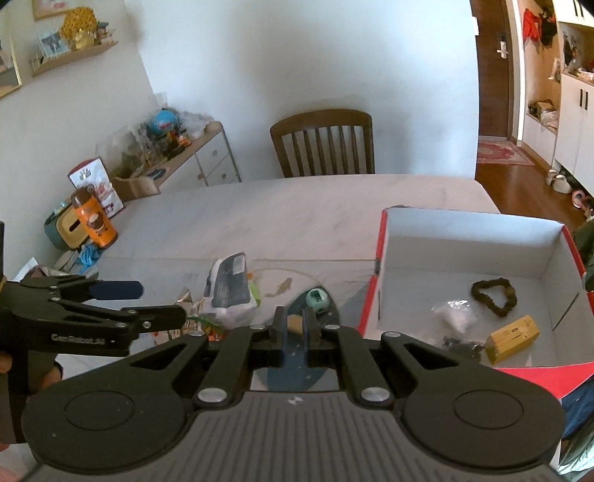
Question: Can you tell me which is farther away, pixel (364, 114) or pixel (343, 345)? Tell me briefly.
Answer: Between pixel (364, 114) and pixel (343, 345), the one lying at greater depth is pixel (364, 114).

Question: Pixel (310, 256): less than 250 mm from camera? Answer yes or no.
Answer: No.

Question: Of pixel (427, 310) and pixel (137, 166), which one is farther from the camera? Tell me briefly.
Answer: Ranking pixel (137, 166) and pixel (427, 310) by depth, the farther comes out as pixel (137, 166).

